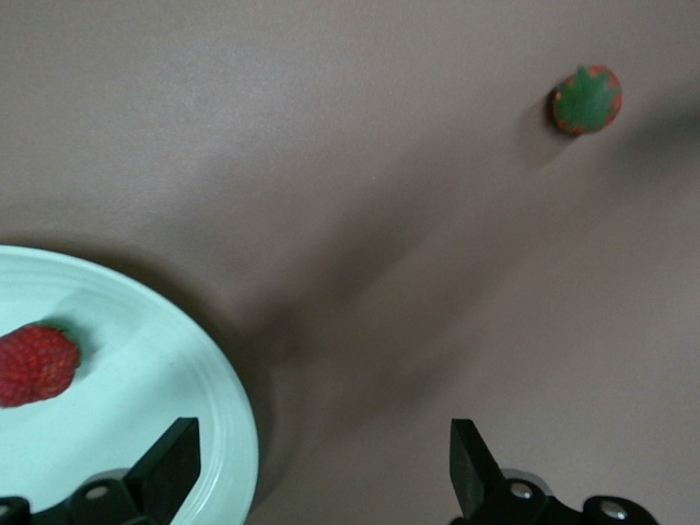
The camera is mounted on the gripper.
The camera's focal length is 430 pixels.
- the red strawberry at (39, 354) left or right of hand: Left.
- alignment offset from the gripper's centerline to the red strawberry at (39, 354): Left 11.6 centimeters, up 2.6 centimeters.
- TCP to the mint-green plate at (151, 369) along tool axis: 3.7 centimeters.
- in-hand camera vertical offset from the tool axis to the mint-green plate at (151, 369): Up 1.0 centimeters.
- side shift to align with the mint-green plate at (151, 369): Left 8.6 centimeters.
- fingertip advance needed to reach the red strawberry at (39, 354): 0.8 centimeters.
